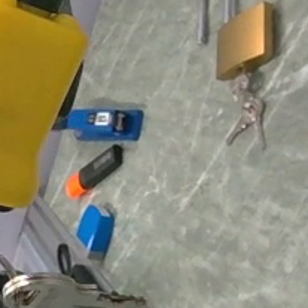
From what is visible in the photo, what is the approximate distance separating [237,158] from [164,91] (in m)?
0.145

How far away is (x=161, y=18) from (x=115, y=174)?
172mm

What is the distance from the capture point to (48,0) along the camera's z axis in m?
0.109

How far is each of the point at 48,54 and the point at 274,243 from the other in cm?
41.5

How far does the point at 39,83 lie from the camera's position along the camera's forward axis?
0.360 feet

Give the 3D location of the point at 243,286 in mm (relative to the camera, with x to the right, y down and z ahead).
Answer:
(65, 102, 520)

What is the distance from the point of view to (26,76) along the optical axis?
10.8cm

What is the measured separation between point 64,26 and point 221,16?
51.6 cm

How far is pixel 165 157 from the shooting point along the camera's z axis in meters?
0.645

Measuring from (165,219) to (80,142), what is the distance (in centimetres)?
23.1

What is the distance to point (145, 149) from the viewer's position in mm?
681

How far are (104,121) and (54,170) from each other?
203 mm

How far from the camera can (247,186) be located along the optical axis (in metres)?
0.538

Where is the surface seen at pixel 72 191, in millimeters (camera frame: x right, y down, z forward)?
(-99, 45, 777)

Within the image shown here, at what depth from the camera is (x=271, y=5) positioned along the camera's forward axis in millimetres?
547

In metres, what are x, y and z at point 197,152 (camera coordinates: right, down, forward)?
(0.034, -0.001, 0.602)

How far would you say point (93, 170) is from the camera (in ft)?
2.431

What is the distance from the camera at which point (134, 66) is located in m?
0.730
